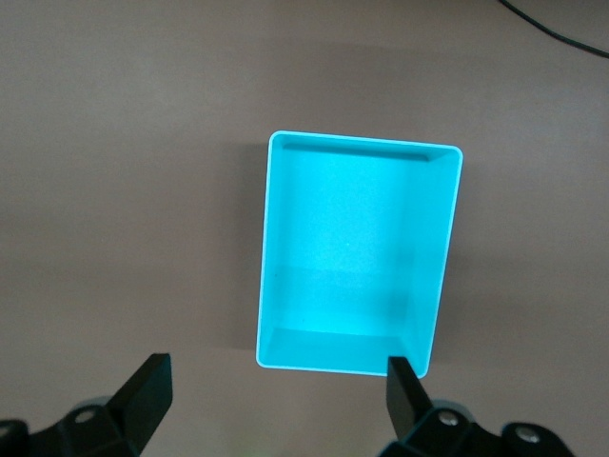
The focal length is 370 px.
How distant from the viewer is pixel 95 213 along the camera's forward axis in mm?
574

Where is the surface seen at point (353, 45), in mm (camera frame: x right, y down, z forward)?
(67, -266, 527)

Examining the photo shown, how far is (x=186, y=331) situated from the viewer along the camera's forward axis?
610mm

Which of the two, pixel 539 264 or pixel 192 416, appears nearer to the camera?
pixel 539 264

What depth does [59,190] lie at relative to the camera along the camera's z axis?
56.7 cm

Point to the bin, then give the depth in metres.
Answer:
(357, 257), 0.583 metres

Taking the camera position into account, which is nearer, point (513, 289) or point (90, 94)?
point (90, 94)

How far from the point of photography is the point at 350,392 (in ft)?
2.06

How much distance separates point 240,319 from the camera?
60.5 centimetres

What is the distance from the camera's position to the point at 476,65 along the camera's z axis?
1.745 feet

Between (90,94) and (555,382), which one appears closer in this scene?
(90,94)

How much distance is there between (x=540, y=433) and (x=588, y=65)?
0.63m

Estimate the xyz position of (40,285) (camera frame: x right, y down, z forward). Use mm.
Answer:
(-435, 90, 595)

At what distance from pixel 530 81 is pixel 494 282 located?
1.014 feet

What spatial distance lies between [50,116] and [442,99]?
1.914 feet

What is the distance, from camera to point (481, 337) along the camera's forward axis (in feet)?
2.00

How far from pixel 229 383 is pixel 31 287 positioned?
14.22 inches

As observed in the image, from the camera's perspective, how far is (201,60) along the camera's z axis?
20.93 inches
